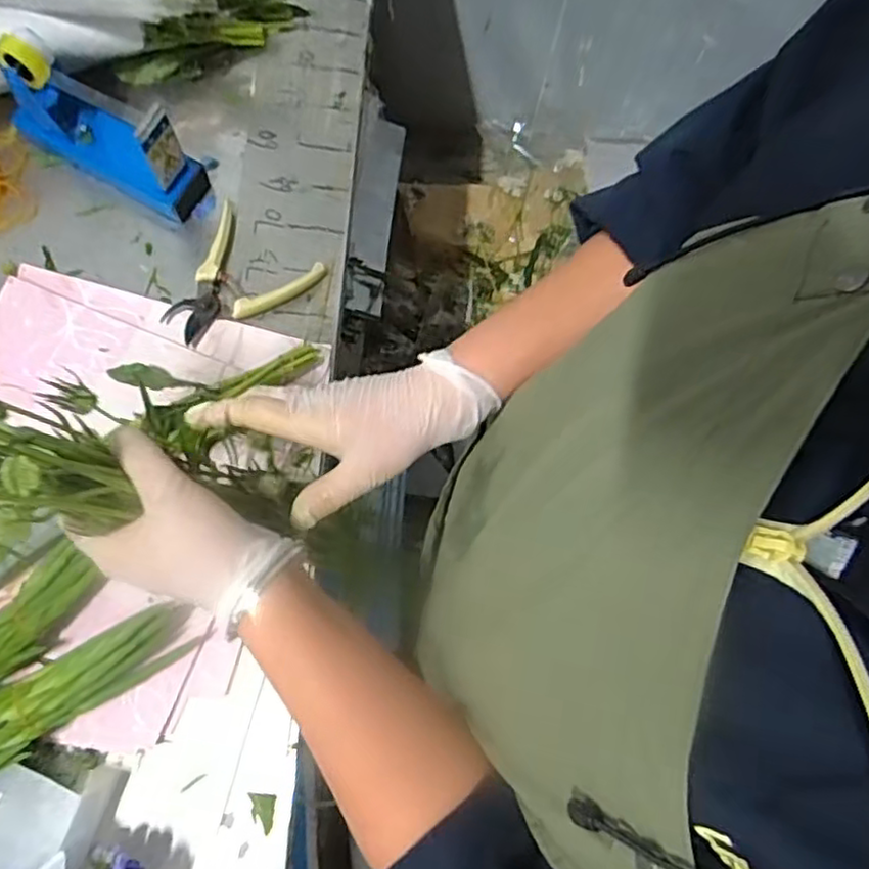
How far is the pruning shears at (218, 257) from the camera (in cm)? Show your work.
Edges: (235, 210), (164, 320)
Real size across the view ≈ 13.5 cm
Apparent size = √((235 − 164)² + (320 − 210)²) = 131 px
Focal length ≈ 680 px
Depth = focal length × real size / apparent size = 680 × 13.5 / 131 = 70.1 cm
